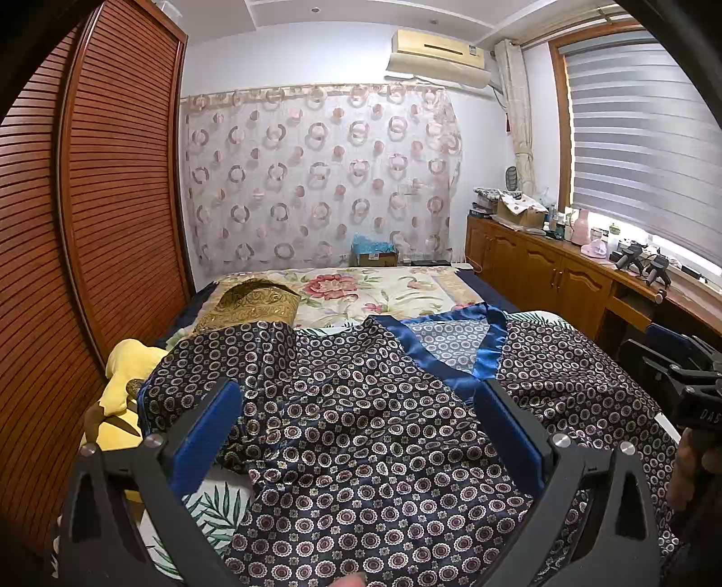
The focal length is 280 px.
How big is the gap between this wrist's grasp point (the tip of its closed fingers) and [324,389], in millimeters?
184

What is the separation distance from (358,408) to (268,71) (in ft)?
7.611

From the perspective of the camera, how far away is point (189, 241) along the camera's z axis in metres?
1.929

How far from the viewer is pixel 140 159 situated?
0.702 m

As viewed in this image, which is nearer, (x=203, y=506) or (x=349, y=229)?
(x=203, y=506)

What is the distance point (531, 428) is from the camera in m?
0.069

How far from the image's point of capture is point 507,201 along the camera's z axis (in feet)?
5.354

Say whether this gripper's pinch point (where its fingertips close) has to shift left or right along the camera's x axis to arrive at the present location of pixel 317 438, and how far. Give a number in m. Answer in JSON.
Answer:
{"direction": "left", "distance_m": 0.039}

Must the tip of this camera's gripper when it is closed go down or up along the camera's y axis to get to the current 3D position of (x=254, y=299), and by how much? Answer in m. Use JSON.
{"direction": "up", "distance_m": 0.037}

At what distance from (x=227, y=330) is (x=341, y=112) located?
78.63 inches

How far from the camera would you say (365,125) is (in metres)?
1.780

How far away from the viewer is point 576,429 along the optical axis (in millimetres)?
222

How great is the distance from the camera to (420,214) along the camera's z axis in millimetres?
2102

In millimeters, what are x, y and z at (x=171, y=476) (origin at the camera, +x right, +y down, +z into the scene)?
(-52, 49, 53)

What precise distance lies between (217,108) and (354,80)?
3.509ft

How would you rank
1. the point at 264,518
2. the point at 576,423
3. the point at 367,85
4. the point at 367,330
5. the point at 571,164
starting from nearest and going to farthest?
the point at 264,518, the point at 576,423, the point at 367,330, the point at 571,164, the point at 367,85

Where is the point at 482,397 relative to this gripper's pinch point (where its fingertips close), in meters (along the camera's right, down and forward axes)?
(0.050, 0.004, -0.032)

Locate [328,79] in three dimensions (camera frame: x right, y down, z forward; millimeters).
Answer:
(-221, -1664, 1590)

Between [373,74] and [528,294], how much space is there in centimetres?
194.5

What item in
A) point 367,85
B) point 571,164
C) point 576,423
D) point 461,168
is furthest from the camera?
point 461,168

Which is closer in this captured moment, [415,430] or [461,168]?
[415,430]

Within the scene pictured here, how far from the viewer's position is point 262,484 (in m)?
0.191

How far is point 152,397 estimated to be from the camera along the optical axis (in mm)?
223

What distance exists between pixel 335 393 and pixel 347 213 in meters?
1.915

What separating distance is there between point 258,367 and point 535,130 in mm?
2415

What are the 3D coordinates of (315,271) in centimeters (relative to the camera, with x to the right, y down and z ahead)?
(-23.6, -16.2, 150.8)
